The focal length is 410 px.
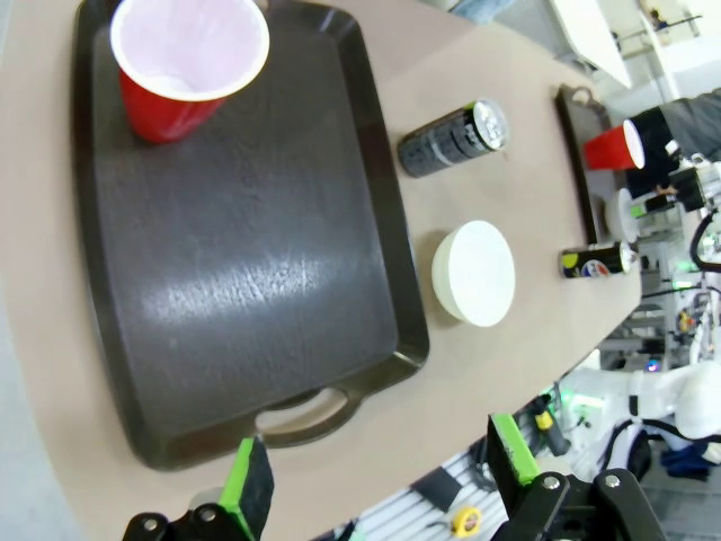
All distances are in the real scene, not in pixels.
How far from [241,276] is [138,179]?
0.115m

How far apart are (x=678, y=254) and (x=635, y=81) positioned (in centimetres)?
232.2

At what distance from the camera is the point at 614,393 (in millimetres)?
728

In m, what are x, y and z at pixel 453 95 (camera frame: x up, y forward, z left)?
(0.236, 0.479, -0.131)

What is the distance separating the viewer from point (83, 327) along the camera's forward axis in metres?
0.251

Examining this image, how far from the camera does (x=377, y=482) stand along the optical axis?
0.376m

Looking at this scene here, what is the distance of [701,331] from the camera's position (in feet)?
4.708

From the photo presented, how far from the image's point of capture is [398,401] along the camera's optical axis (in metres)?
0.397

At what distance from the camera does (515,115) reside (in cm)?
54.7

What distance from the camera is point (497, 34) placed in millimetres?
555

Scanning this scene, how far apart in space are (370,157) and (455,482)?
1.693 feet

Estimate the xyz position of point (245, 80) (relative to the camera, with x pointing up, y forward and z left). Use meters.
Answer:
(0.112, 0.207, 0.060)

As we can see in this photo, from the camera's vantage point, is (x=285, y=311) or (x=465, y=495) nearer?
(x=285, y=311)

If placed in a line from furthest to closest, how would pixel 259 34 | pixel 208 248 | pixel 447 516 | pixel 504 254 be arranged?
pixel 447 516 → pixel 504 254 → pixel 208 248 → pixel 259 34

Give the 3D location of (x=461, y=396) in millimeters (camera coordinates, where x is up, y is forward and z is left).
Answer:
(-133, 441, -125)

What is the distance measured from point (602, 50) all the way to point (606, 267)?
2.981 ft

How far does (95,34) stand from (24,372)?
0.891 ft

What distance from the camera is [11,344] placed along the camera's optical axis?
0.214m

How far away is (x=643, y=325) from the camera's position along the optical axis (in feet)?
5.615

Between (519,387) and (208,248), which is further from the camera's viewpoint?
(519,387)

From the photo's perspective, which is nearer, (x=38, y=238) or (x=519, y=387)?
(x=38, y=238)

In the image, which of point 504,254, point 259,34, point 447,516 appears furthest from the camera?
point 447,516

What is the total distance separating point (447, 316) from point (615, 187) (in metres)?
0.566
